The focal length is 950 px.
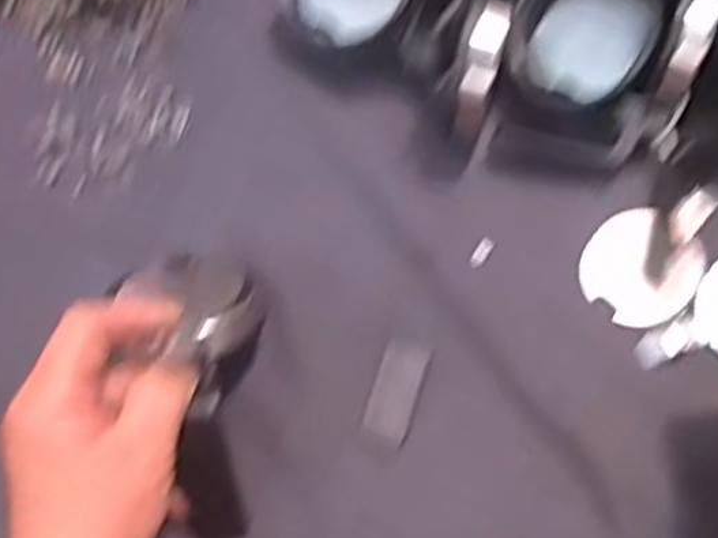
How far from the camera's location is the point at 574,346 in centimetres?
44.8

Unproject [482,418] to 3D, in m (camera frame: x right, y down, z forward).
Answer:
(0.057, 0.069, 0.426)

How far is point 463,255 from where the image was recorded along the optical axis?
47.7 cm

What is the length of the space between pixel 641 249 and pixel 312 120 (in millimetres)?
182

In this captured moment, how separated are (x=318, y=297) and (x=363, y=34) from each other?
14.4cm

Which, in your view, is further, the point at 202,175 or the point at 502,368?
the point at 202,175

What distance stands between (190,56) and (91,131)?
0.07m

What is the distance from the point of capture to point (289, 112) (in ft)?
1.69

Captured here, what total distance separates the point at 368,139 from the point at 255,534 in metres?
0.22

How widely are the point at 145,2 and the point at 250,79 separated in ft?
0.24

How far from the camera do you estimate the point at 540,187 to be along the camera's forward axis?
495mm

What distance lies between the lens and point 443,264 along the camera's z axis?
475 millimetres

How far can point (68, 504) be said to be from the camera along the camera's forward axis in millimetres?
344

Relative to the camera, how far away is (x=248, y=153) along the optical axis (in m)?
0.50

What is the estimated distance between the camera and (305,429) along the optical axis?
42.7 cm

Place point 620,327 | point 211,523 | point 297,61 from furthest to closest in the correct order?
point 297,61 → point 620,327 → point 211,523

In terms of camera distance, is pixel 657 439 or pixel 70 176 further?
pixel 70 176

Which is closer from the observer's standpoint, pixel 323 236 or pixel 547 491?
pixel 547 491

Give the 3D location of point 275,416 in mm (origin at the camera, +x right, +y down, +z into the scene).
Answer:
(-38, 68, 429)

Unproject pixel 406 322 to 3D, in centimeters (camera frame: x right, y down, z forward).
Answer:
(2.3, 2.6, 45.6)

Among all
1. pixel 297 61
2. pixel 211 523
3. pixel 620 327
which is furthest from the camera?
pixel 297 61

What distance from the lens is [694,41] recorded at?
1.507 ft

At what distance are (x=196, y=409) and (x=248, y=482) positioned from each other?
53 mm
